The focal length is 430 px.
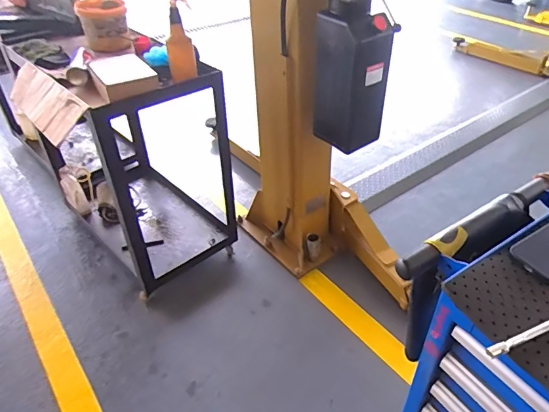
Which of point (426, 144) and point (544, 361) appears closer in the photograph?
point (544, 361)

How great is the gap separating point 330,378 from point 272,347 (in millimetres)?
253

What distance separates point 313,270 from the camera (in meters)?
1.901

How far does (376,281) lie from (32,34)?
1805 millimetres

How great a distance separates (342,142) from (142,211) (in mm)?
1203

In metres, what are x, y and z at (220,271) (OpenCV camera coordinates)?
(-0.233, 0.285, 1.914)

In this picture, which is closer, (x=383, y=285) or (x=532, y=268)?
(x=532, y=268)

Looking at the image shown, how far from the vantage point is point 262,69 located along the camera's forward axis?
1.593 m

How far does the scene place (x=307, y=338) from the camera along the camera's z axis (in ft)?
5.488

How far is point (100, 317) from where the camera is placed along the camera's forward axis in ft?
5.792

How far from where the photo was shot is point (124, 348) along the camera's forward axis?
5.460ft

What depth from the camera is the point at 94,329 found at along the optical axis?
5.679ft

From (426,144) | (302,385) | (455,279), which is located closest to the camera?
(455,279)

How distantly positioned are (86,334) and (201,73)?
1.077m

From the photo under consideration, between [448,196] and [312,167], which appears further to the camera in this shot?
[448,196]

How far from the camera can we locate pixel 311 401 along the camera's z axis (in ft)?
4.655

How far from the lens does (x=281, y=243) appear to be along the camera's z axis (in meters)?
1.960

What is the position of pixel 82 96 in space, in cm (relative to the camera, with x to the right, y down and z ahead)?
(-64.5, -37.2, 152.5)

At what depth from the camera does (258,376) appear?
1512 mm

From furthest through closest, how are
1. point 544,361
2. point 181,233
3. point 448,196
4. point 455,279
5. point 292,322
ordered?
1. point 448,196
2. point 181,233
3. point 292,322
4. point 455,279
5. point 544,361

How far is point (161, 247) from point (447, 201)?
4.766 feet

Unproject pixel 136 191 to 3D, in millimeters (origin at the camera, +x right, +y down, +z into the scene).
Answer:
(-705, -73, 2289)

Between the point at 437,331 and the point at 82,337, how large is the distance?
1.497 meters
